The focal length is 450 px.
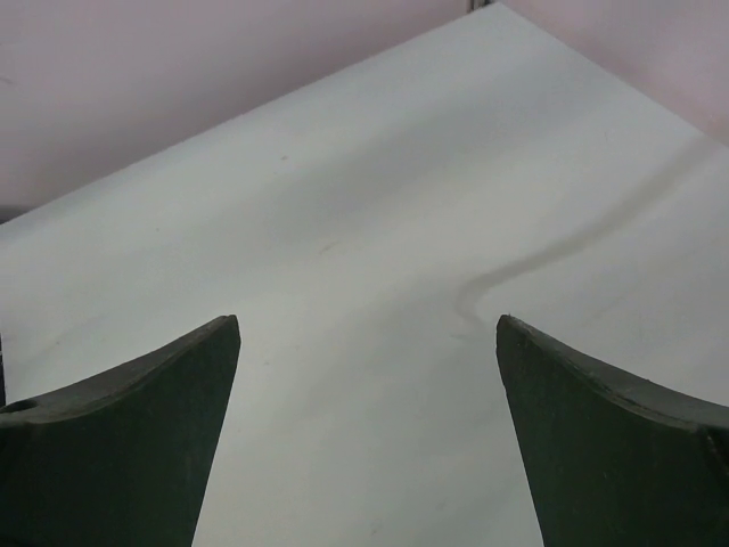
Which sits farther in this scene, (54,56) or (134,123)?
(134,123)

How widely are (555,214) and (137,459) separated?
412 mm

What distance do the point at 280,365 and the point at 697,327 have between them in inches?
13.21

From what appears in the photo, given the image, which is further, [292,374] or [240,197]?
[240,197]

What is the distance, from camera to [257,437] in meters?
0.343

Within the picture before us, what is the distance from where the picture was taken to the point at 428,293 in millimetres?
391

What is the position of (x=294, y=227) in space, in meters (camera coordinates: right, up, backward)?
(-0.076, 0.050, -0.449)

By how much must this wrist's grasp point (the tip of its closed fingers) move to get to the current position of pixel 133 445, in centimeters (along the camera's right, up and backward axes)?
(-4.4, -1.5, 6.5)

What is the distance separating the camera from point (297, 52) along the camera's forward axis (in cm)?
58.3

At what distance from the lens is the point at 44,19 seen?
440mm

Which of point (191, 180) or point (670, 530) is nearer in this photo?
point (670, 530)

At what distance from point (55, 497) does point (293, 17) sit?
1.981ft

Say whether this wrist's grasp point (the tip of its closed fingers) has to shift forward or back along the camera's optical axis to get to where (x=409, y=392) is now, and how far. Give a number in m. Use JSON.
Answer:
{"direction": "forward", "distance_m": 0.198}

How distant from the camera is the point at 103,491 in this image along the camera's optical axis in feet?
0.245

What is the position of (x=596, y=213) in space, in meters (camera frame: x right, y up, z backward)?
(0.213, 0.059, -0.415)

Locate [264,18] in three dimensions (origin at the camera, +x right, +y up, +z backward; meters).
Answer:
(-0.127, 0.312, -0.534)

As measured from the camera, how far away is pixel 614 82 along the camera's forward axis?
19.95 inches

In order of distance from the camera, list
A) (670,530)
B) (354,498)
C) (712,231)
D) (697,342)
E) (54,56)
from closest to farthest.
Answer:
(670,530), (354,498), (697,342), (712,231), (54,56)

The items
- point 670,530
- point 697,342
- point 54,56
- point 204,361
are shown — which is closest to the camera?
point 670,530

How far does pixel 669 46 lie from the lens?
1.454ft

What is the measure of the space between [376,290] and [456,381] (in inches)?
4.18

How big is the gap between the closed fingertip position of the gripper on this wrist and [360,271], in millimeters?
263

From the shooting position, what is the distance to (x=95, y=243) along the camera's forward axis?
1.561ft

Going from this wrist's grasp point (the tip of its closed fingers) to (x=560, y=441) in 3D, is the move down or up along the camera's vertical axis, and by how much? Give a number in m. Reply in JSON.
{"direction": "down", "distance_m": 0.020}

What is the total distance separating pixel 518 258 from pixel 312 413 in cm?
22.3

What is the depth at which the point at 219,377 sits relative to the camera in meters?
0.130

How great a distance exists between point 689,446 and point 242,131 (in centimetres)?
56.2
